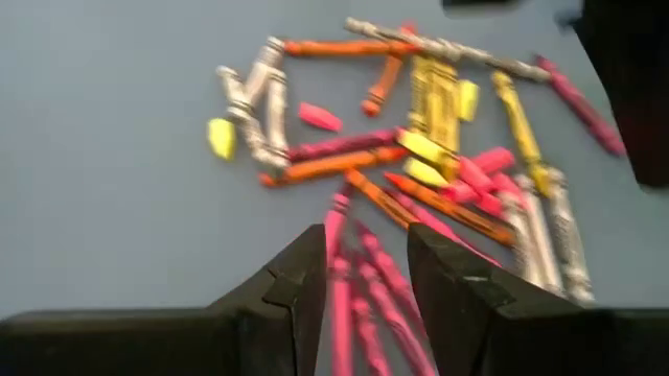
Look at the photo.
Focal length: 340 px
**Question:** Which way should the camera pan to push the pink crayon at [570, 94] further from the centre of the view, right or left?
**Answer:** left

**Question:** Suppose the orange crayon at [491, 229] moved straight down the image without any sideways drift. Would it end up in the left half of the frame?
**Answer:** no

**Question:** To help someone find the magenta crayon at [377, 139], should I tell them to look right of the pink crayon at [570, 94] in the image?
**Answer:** no

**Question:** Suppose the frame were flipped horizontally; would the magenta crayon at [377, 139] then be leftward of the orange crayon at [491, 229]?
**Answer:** no

